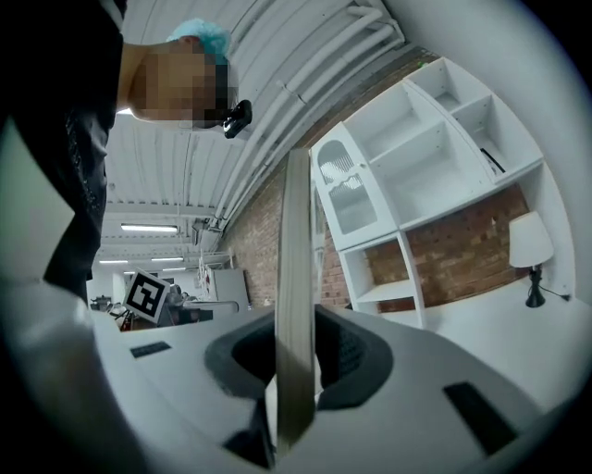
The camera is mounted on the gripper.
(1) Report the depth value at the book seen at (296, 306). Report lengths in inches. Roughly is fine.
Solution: I'd estimate 3 inches.
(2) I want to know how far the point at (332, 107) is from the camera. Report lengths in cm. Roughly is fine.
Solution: About 104 centimeters from the camera.
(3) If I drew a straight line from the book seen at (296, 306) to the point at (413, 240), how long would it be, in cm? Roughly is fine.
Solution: It's about 87 centimeters.
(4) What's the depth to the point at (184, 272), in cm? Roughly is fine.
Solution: I'd estimate 413 centimeters.
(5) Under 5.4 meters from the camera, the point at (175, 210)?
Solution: yes
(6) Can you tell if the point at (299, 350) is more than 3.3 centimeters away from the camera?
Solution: yes
